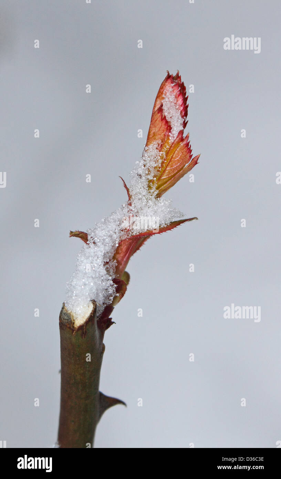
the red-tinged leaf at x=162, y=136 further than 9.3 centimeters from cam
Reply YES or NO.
YES

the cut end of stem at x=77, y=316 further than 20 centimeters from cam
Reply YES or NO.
NO

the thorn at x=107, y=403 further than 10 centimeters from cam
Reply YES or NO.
YES

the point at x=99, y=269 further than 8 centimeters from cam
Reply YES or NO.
YES

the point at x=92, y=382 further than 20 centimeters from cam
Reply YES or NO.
NO

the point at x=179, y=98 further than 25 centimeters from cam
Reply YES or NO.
NO

